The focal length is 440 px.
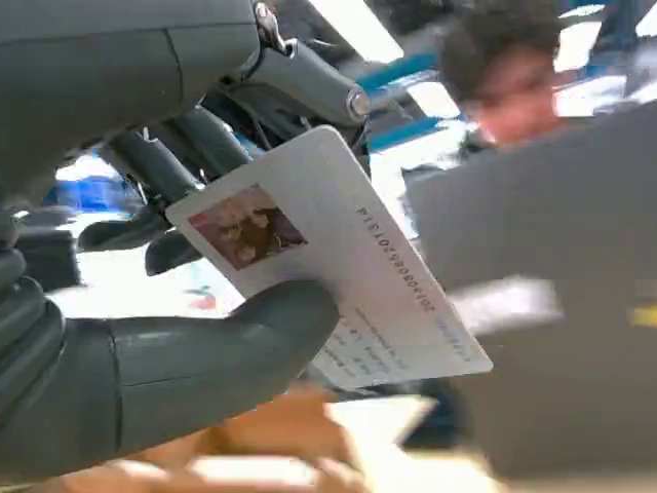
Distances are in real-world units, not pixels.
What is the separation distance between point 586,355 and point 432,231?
0.137 m

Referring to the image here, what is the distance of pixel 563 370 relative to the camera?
1.008 feet

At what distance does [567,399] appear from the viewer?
0.310m

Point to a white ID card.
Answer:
(348, 258)

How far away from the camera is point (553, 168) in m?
0.283

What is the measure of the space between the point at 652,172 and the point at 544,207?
6.4cm

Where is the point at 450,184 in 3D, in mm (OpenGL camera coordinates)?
(85, 43, -307)

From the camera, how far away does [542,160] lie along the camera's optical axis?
0.933 feet

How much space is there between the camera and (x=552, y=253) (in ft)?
0.965

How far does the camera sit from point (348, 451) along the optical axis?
0.251 metres

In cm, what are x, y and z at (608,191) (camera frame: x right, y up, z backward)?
(17.8, 3.5, -27.6)

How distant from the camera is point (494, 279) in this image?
12.23 inches

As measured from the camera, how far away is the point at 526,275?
303 mm

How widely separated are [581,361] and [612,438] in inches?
2.44

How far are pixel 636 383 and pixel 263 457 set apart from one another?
25.4cm
